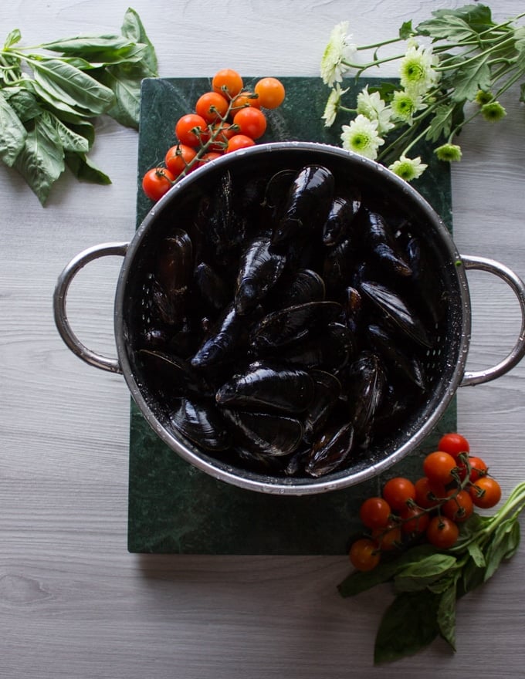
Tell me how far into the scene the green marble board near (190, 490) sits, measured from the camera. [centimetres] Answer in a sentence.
Seen from the camera, the green marble board near (190, 490) lies at a depth of 64.1 cm.
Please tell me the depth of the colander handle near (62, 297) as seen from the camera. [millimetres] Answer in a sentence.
The z-distance from the camera to the colander handle near (62, 297) is 569 mm.
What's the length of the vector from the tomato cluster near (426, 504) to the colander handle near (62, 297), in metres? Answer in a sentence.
A straight line from the tomato cluster near (426, 504) to the colander handle near (62, 297) would be 0.277 m long.
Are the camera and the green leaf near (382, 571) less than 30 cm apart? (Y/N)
N
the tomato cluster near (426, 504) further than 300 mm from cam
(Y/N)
Y
